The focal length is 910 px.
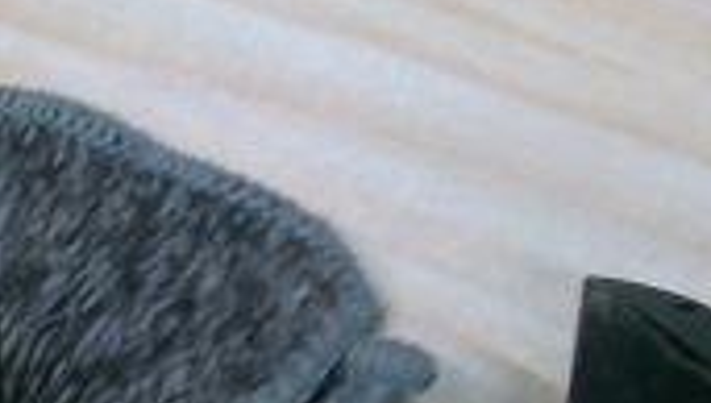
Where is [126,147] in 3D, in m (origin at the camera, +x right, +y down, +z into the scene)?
(-0.030, -0.007, 0.116)

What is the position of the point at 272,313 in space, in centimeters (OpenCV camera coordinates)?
(-0.9, 1.2, 9.3)

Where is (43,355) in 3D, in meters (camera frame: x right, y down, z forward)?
(-0.033, 0.016, 0.092)

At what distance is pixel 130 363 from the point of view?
3.57 inches

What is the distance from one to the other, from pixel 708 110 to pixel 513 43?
0.091 feet

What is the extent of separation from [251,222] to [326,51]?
0.152ft

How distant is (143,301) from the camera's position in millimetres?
93

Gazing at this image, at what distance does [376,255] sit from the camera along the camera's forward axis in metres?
0.122

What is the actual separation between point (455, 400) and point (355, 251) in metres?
0.023

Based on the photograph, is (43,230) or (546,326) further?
(546,326)

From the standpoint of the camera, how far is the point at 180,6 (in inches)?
5.46

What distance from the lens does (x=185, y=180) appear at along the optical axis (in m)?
0.103

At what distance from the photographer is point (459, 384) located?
115mm

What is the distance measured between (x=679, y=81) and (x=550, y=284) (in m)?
0.036

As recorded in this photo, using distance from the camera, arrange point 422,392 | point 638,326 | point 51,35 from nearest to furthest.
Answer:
1. point 638,326
2. point 422,392
3. point 51,35

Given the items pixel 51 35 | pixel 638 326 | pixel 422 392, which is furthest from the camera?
pixel 51 35

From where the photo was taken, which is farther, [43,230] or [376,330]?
[376,330]

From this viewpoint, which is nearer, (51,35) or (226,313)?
(226,313)

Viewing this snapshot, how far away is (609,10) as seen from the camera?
0.141m

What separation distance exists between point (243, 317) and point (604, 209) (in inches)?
2.24

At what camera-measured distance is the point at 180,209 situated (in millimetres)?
98

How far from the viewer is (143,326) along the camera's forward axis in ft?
0.303
